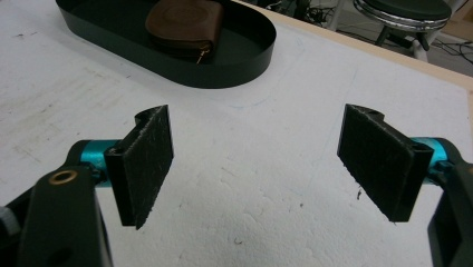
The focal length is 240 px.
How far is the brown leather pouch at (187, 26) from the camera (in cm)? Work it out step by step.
Physical span: about 8.8 cm
Endpoints: (148, 15), (219, 36)
Apparent span = sqrt((219 - 148)^2 + (36 - 15)^2) = 74 px
Depth = focal length * physical span / apparent span = 240 * 8.8 / 74 = 28.5 cm
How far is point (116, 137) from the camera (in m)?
0.205
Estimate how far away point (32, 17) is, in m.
0.320
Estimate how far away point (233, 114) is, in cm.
23.4
